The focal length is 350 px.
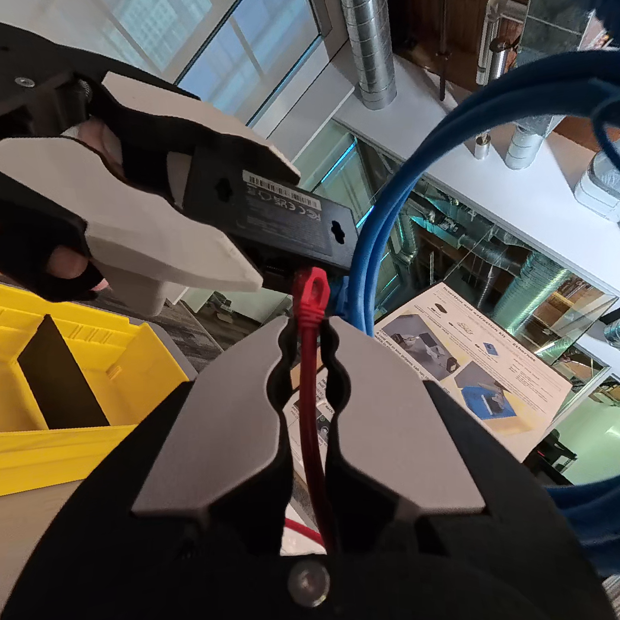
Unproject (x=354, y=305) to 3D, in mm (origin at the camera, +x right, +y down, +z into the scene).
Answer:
(18, -1, 137)

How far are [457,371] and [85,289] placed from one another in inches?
20.33

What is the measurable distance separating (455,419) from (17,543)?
394 mm

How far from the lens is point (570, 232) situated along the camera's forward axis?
2557 mm

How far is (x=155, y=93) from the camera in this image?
0.546ft

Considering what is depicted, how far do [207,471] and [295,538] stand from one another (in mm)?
581

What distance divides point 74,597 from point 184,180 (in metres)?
0.172

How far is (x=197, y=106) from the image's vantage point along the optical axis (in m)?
0.172

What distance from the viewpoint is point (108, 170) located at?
125 millimetres

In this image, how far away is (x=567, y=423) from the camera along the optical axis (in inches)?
177.28

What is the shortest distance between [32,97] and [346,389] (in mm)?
151

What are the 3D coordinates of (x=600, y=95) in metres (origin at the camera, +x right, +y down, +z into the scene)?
(0.056, -0.040, 0.070)

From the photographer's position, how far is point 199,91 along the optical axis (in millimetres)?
2977

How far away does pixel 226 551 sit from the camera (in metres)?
0.054

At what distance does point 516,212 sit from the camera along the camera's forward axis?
2.727 metres

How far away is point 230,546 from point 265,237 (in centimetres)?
10.9

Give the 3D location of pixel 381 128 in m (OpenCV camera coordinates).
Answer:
(0.667, -1.624, 3.324)

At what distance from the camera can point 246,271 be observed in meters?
0.125
